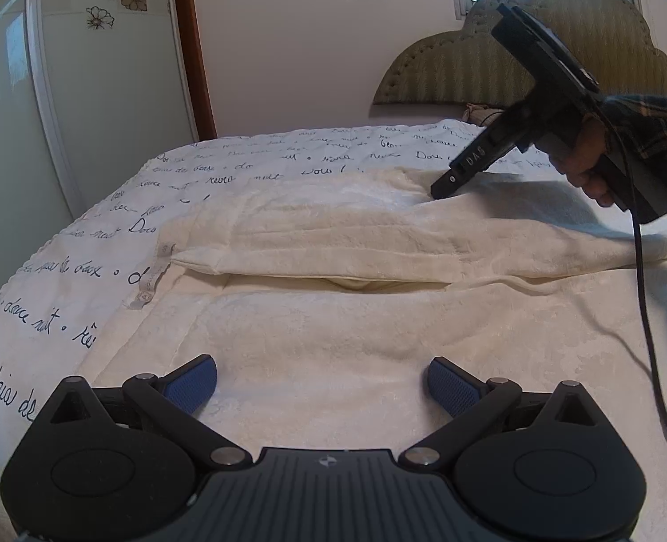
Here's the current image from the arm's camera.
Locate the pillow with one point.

[482, 114]

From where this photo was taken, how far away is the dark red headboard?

I don't see any dark red headboard in this image.

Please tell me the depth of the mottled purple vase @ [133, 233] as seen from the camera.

I can't find the mottled purple vase in this picture.

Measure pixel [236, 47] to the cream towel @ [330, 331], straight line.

The distance from pixel [236, 47] to the cream towel @ [330, 331] is 59.4 in.

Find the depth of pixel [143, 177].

From the lens, pixel [143, 177] is about 17.9 in away.

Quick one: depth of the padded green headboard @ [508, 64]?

From where the picture was taken, the padded green headboard @ [508, 64] is about 41.3 in away.

